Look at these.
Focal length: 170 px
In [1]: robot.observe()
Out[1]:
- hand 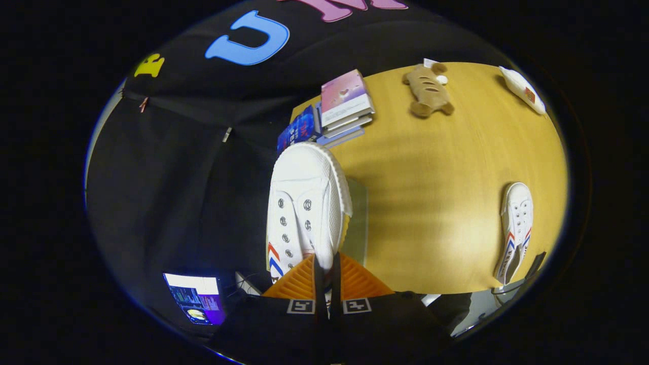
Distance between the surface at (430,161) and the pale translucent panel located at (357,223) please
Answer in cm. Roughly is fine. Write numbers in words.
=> twenty-five centimetres
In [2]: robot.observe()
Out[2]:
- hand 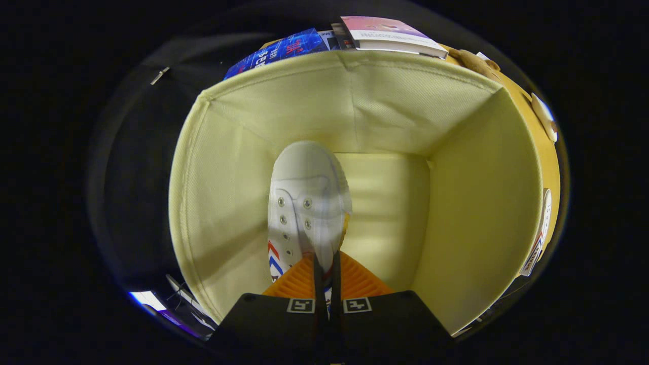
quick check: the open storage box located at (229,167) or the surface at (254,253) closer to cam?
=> the open storage box located at (229,167)
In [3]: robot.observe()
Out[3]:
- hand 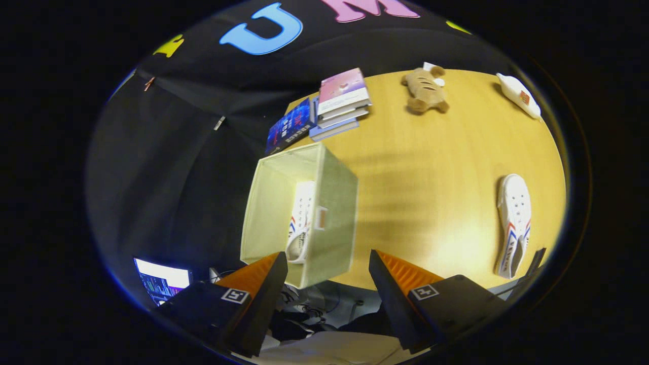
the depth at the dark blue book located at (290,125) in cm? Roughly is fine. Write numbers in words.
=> fifty-six centimetres
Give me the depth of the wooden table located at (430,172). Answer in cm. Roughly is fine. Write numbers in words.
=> thirty-two centimetres
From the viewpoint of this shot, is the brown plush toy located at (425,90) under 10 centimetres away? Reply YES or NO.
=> NO
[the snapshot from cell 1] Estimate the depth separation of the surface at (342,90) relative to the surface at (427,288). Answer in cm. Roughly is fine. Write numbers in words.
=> sixteen centimetres
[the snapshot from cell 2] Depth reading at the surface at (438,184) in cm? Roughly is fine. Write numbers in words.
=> sixteen centimetres
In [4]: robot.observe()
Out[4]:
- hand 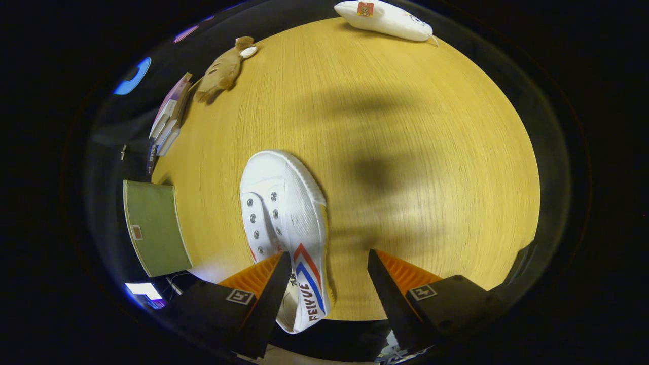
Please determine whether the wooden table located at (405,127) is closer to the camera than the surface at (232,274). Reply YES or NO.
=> YES
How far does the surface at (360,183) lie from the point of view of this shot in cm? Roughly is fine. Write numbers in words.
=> seventeen centimetres
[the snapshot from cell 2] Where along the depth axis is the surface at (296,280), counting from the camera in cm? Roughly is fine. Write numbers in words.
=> nine centimetres
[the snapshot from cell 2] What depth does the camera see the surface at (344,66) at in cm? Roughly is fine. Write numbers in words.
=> seven centimetres
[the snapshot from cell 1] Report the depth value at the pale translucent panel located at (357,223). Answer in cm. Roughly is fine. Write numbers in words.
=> thirty-nine centimetres
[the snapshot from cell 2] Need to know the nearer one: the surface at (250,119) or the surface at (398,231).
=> the surface at (250,119)
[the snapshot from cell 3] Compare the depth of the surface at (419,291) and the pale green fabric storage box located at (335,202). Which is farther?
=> the pale green fabric storage box located at (335,202)
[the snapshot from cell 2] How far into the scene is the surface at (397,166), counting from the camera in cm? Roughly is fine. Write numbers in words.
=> twenty centimetres
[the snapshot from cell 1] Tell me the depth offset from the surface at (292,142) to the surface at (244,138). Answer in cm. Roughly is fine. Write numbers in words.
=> forty-three centimetres
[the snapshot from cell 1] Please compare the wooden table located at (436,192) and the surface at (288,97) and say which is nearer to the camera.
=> the wooden table located at (436,192)
